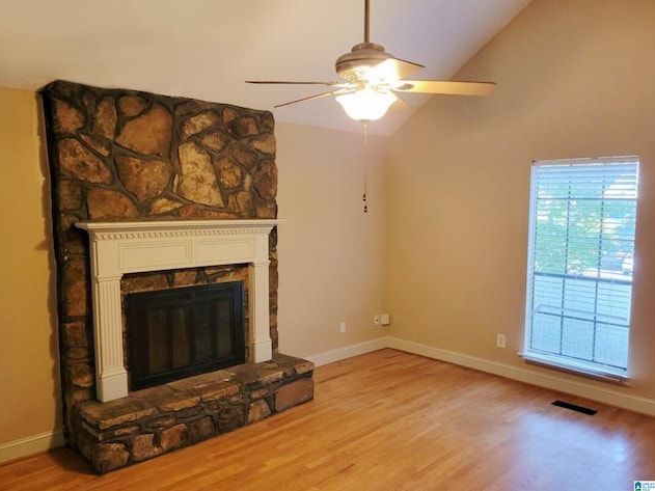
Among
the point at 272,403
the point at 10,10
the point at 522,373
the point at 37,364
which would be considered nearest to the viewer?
the point at 10,10

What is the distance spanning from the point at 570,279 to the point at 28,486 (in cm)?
418

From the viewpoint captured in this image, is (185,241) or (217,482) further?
(185,241)

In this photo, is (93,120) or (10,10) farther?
(93,120)

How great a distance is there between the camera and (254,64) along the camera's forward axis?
12.0 feet

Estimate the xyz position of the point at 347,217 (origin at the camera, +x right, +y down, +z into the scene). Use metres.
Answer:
(0.20, -0.29, 5.14)

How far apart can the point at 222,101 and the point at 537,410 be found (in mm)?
3491

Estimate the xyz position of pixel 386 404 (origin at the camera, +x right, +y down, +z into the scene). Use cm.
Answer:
(48, 129, 402)

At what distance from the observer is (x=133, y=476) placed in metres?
2.95

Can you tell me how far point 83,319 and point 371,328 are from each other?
10.1 ft

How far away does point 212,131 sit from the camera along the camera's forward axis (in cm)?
391

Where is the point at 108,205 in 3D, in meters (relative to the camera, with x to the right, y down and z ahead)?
(-1.49, -0.28, 3.37)

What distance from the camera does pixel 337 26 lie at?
3.59 metres

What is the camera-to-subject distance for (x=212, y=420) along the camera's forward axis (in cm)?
345

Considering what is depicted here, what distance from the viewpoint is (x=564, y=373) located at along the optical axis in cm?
425

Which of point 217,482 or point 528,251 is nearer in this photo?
point 217,482

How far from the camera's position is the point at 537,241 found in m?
4.41

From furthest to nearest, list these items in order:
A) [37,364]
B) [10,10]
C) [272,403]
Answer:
[272,403] > [37,364] > [10,10]

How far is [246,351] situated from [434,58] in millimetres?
3072

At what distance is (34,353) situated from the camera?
3205 millimetres

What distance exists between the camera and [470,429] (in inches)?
140

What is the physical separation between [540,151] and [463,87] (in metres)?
2.09

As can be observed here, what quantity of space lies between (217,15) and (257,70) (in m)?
0.68
